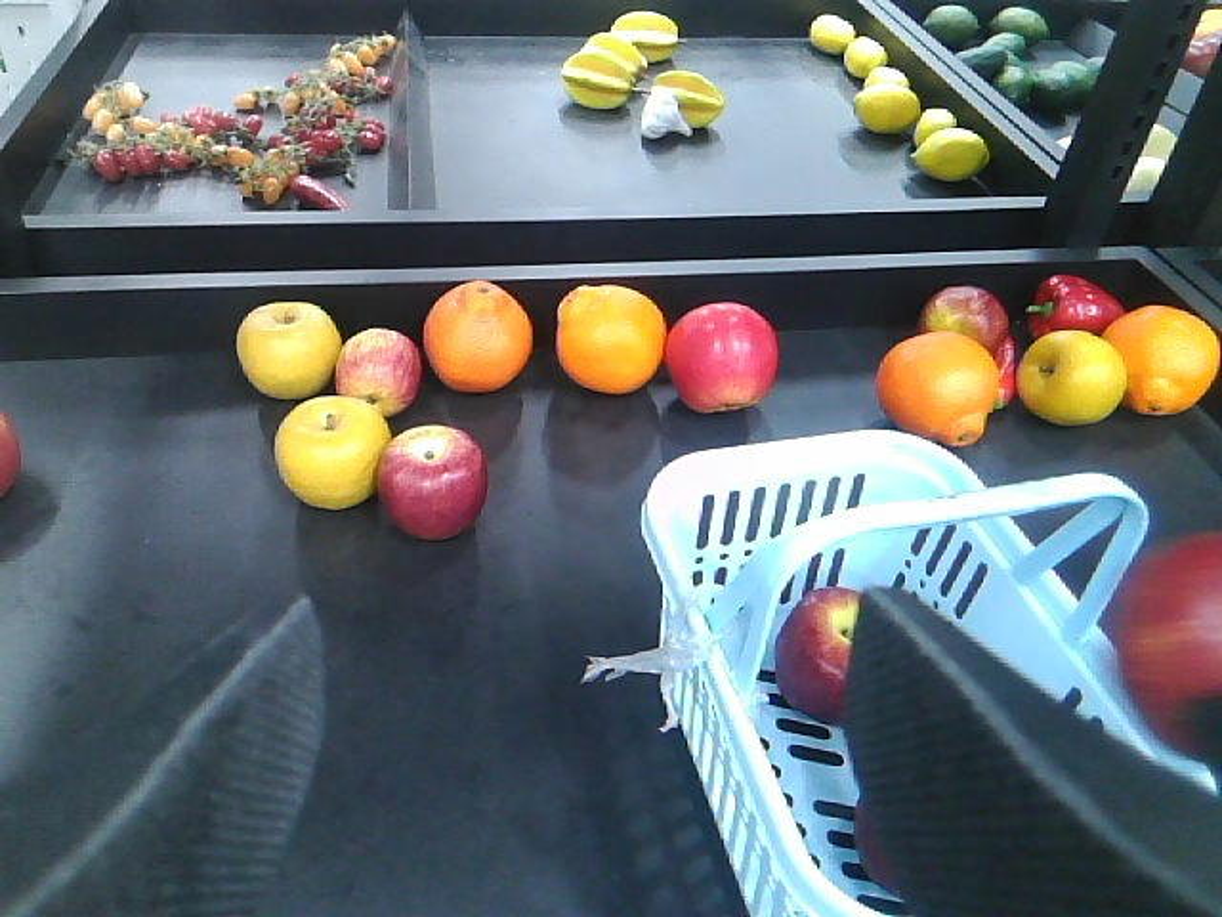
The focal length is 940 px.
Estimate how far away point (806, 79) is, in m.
1.406
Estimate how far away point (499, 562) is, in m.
0.665
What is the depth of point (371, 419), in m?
0.682
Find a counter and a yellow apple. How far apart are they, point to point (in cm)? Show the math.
Counter: at (478, 631), depth ~ 61.8 cm
Yellow apple: at (331, 449), depth ~ 65.8 cm
Difference across the image ~ 15.9 cm
Depth difference = 65.8 - 61.8 = 4.0 cm
Total distance = sqrt(difference across the image**2 + depth difference**2) = sqrt(15.9**2 + 4.0**2) = 16.4 cm
